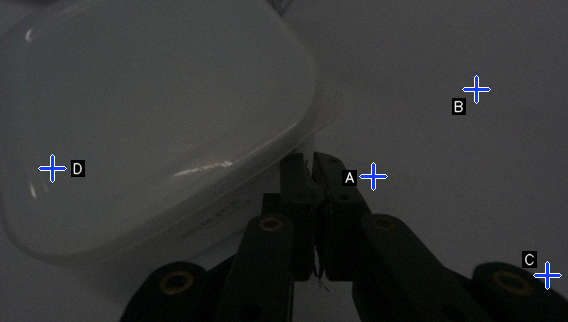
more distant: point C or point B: Point B
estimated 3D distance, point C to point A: 8.3 cm
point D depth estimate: 17.7 cm
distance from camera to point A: 15.0 cm
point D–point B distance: 25.6 cm
